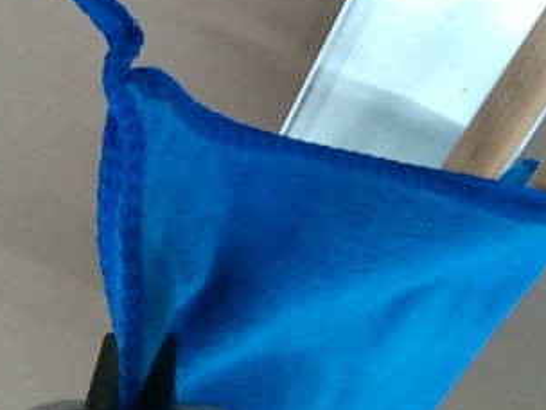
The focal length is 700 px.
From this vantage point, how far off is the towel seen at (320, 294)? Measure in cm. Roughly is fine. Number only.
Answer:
19
